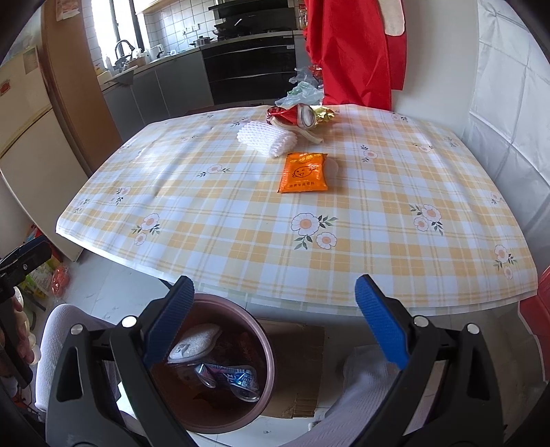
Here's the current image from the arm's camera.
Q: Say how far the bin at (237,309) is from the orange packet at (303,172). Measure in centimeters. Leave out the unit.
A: 25.4
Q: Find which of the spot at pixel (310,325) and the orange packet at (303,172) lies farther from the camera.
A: spot at pixel (310,325)
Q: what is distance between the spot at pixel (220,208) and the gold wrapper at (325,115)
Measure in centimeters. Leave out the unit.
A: 35.3
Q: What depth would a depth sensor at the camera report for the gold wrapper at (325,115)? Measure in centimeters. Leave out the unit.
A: 47.3
